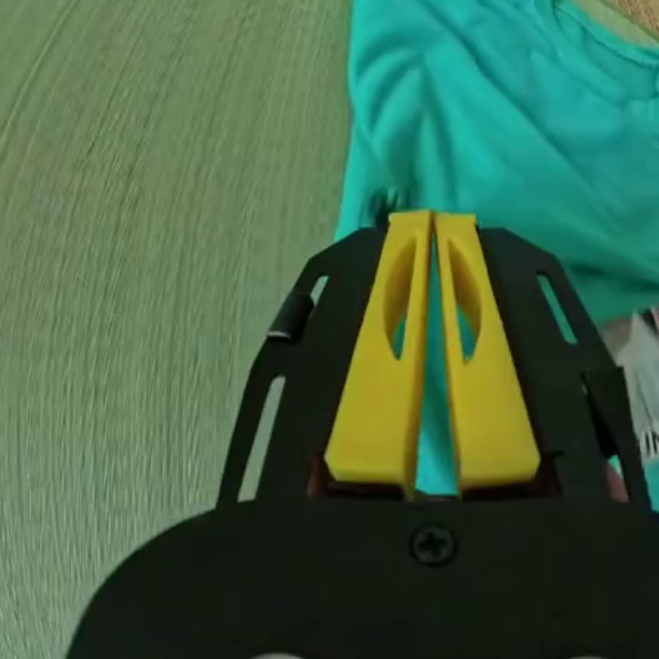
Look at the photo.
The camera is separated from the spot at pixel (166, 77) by 0.29m.
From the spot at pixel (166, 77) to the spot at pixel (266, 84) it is 0.09m.
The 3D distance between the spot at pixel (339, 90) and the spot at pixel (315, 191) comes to 0.10m.
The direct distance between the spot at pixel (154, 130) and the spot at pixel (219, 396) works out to 0.20m.
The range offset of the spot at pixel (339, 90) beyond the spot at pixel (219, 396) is 0.04m.
